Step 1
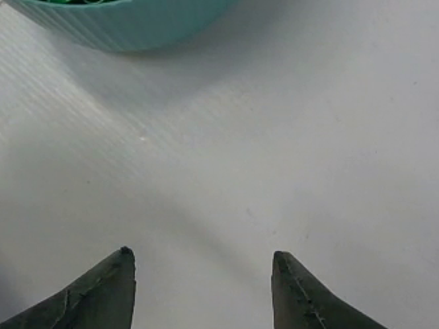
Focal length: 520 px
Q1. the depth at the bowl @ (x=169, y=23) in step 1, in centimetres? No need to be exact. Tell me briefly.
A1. Roughly 22 centimetres.

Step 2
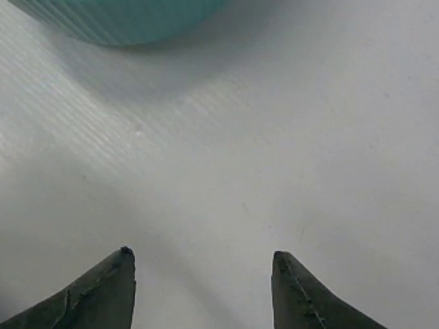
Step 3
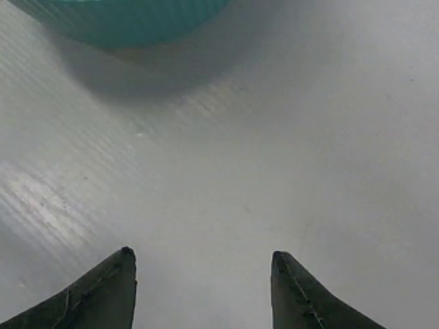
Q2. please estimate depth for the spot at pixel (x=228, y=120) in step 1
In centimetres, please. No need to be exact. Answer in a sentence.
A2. It's about 28 centimetres away.

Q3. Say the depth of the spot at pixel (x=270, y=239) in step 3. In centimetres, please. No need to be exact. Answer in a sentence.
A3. The spot at pixel (x=270, y=239) in step 3 sits about 28 centimetres away.

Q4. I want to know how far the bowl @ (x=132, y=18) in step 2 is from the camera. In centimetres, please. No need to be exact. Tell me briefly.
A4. Depth: 21 centimetres.

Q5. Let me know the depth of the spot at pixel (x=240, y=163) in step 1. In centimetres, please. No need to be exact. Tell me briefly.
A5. Roughly 28 centimetres.

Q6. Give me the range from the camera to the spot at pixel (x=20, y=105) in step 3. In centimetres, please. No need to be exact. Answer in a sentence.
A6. The spot at pixel (x=20, y=105) in step 3 sits about 29 centimetres away.

